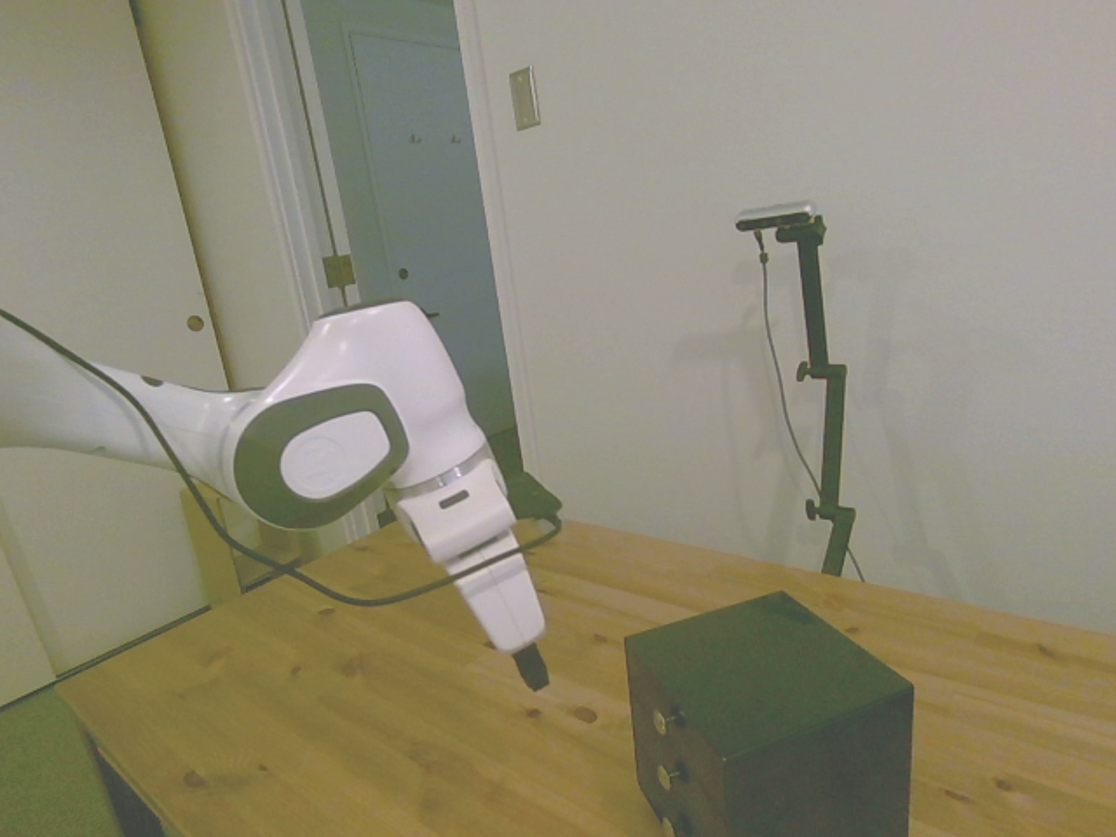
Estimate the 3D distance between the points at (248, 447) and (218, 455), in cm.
6.1
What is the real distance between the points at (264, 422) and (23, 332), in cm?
14.9
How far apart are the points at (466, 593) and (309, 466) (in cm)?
13.0
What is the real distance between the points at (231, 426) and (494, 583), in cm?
19.9
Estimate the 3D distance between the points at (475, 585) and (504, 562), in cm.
2.4
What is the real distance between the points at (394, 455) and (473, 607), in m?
0.113
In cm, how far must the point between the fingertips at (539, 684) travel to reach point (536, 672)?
2.1
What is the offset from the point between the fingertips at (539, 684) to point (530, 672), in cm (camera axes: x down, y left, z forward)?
-1.6, 0.7, -1.6
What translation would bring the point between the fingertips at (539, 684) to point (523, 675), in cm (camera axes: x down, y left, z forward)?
-1.4, 1.3, -1.7
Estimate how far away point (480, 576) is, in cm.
45.3
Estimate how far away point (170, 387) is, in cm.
49.1
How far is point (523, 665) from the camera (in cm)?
56.1
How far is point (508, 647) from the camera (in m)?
0.460
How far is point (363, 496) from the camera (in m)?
0.448
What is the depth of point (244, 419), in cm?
42.5
